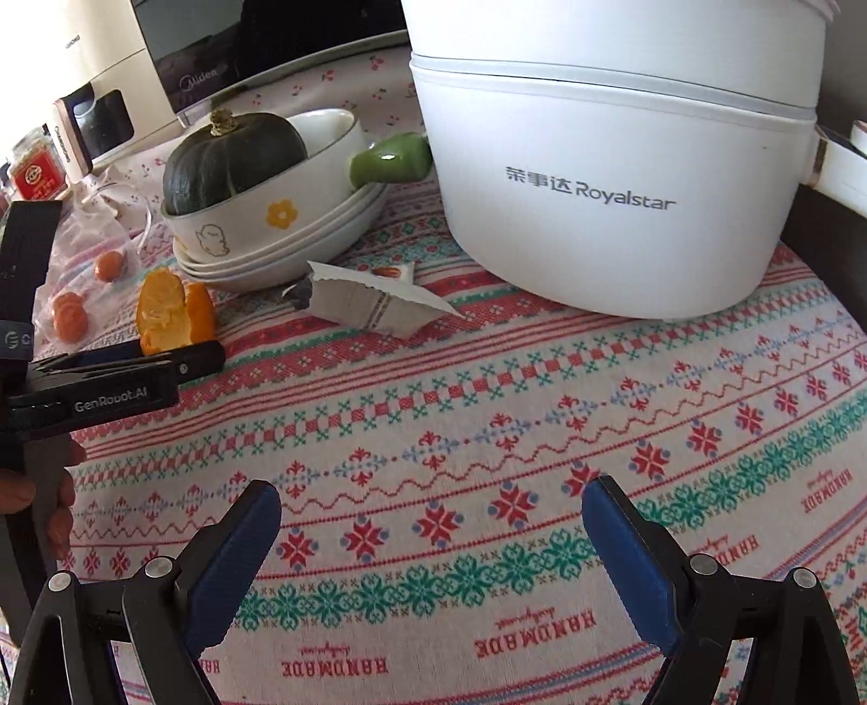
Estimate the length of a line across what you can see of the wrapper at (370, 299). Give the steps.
Physical size ≈ 6.3 cm
Endpoints: (309, 299), (446, 301)
Apparent size = √((446 − 309)² + (301 − 299)²) = 137 px
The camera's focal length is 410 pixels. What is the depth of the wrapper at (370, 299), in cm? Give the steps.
Depth = focal length × physical size / apparent size = 410 × 6.3 / 137 = 18.9 cm
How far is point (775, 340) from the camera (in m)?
0.160
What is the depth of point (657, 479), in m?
0.135
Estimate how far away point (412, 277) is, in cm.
22.5
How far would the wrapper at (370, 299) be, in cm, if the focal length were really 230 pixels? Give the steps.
Depth = focal length × physical size / apparent size = 230 × 6.3 / 137 = 10.6 cm
